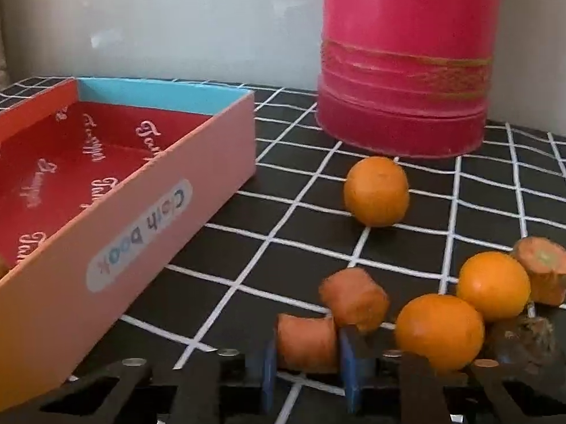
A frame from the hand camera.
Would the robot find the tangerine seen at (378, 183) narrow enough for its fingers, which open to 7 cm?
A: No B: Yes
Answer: B
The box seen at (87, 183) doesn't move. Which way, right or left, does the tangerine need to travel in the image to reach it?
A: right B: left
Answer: B
